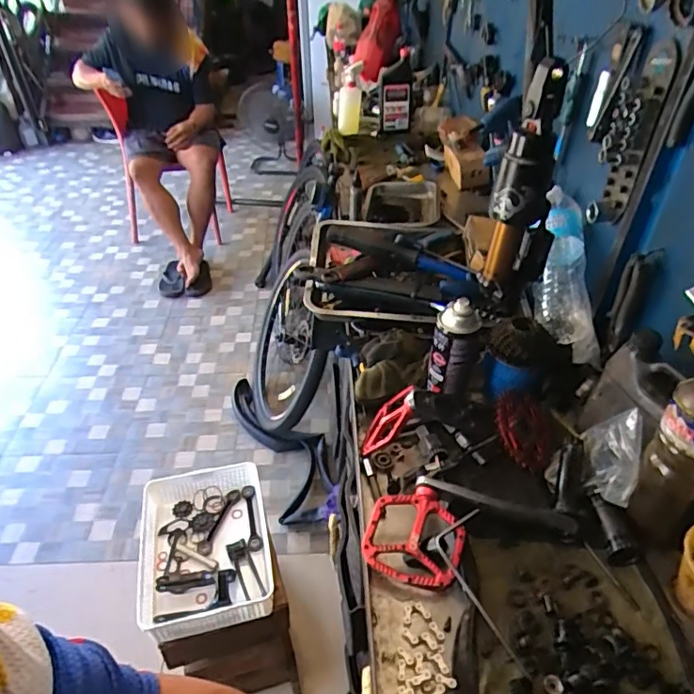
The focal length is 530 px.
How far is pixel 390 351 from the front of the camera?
845 mm

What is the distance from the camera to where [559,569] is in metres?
0.635

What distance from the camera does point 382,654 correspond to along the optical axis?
0.567 m

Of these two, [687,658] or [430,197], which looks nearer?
[687,658]

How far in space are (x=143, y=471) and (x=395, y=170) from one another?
1288mm

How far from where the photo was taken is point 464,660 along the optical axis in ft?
1.838

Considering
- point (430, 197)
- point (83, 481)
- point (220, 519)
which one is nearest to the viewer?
point (220, 519)

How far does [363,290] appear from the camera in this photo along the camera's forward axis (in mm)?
932

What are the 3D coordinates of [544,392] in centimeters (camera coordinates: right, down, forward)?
(32.0, 7.4, 86.1)

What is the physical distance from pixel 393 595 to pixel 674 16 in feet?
2.612

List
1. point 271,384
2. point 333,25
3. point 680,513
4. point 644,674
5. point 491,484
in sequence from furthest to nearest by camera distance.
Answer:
1. point 333,25
2. point 271,384
3. point 491,484
4. point 680,513
5. point 644,674

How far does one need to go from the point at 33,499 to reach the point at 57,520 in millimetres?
127

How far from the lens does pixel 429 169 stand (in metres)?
1.634

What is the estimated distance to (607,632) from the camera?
0.579 meters

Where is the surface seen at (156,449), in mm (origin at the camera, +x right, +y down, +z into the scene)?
(-676, 366, 1889)

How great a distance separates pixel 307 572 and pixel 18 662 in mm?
1355

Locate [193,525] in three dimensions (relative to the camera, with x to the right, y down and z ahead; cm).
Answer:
(-34.1, 39.5, 118.0)

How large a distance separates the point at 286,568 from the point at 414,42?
2.395 m

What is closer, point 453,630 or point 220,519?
point 453,630

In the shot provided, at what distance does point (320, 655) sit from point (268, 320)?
119.4 cm

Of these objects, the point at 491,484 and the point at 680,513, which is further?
the point at 491,484

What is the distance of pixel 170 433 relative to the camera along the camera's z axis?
194.1 centimetres

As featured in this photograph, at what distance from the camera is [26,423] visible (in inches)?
77.44
